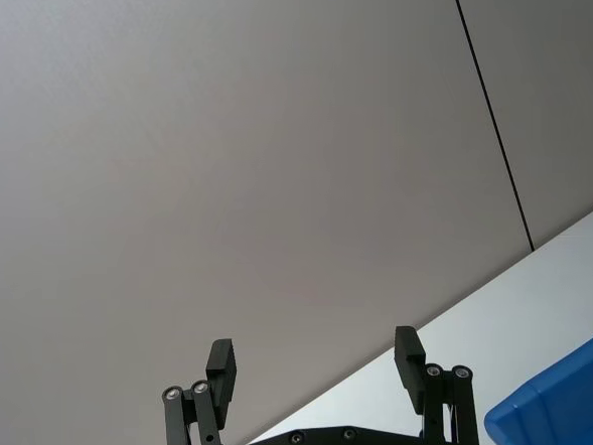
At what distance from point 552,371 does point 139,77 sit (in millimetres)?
439

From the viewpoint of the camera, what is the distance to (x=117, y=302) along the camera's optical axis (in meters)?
0.408

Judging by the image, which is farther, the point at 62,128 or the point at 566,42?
the point at 566,42

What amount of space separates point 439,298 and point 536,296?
114 millimetres

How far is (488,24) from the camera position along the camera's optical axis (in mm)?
462

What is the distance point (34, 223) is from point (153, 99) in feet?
0.526

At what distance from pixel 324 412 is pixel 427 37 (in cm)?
45.0

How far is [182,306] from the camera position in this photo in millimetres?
429

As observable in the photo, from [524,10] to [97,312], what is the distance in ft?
1.964

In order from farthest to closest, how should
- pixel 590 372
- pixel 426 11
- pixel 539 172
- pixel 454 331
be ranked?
pixel 539 172, pixel 454 331, pixel 426 11, pixel 590 372

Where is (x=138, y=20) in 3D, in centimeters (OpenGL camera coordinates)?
(-14.6, 18.6, -35.9)

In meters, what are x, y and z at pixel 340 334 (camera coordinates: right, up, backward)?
(0.055, -0.139, -0.495)

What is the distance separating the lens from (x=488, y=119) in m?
0.491

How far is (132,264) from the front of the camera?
40.5 centimetres

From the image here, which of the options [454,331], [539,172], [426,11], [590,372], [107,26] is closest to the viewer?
[590,372]

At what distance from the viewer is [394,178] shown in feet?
1.545

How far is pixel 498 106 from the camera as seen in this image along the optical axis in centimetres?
49.1

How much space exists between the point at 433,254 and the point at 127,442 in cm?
42.1

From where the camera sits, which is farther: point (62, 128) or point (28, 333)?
point (28, 333)

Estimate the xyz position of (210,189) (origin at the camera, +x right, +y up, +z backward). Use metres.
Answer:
(-0.088, 0.034, -0.412)

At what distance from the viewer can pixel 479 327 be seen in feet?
1.571

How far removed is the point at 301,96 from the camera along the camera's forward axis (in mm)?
418

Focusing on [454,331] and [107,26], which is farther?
[454,331]
